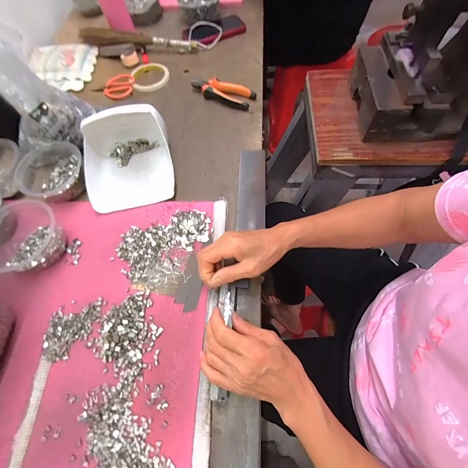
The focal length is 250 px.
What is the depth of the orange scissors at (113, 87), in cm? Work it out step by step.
Edge pixels: (92, 90), (135, 79)
Actual size across the line of sight ≈ 10.6 cm
Size in the image = sqrt((135 - 92)^2 + (90 - 79)^2) = 44 px
Depth = focal length * actual size / size in the image = 250 * 10.6 / 44 = 60.2 cm
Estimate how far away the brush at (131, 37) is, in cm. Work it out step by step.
Edge pixels: (78, 34), (197, 46)
Actual size across the line of sight ≈ 31.0 cm
Size in the image = sqrt((197 - 78)^2 + (46 - 34)^2) = 120 px
Depth = focal length * actual size / size in the image = 250 * 31.0 / 120 = 64.6 cm
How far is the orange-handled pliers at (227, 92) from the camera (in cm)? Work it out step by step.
Edge pixels: (192, 80), (253, 100)
Actual size across the line of sight ≈ 14.4 cm
Size in the image = sqrt((253 - 192)^2 + (100 - 80)^2) = 64 px
Depth = focal length * actual size / size in the image = 250 * 14.4 / 64 = 56.2 cm
